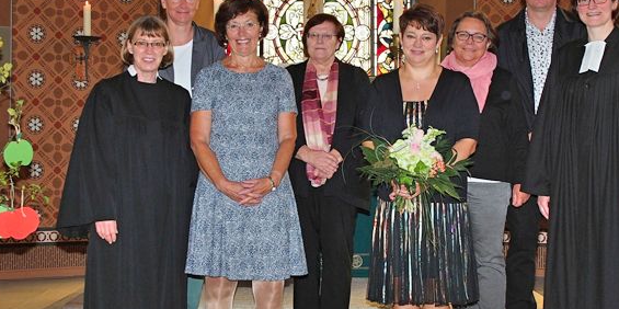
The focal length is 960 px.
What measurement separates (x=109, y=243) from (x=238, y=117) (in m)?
0.75

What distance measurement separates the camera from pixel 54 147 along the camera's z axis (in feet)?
27.3

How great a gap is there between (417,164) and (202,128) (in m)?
0.93

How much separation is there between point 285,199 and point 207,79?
0.61 m

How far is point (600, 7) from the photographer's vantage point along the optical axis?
3.88 m

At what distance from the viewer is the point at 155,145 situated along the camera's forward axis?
385 centimetres

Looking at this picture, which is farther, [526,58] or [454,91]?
[526,58]

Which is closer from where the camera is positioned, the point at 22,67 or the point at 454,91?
the point at 454,91

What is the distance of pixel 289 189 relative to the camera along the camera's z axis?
410 cm

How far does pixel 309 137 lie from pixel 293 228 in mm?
769

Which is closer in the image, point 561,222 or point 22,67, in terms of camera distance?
point 561,222

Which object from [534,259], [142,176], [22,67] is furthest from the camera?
[22,67]

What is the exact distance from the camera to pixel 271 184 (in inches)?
157

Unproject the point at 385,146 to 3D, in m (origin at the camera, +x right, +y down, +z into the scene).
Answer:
(0.30, -0.03, 3.86)

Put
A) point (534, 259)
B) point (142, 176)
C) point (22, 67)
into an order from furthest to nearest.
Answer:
point (22, 67) → point (534, 259) → point (142, 176)

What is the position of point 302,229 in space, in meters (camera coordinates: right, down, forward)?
(-0.03, 0.37, 4.76)

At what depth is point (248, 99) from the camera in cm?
406

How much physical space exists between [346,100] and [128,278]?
1539mm

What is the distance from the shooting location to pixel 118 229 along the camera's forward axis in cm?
379

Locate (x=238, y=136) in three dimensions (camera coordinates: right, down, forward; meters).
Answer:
(-0.30, -0.08, 4.03)

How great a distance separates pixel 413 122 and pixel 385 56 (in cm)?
550

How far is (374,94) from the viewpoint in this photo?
4.12 metres

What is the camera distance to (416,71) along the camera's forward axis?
13.4 feet
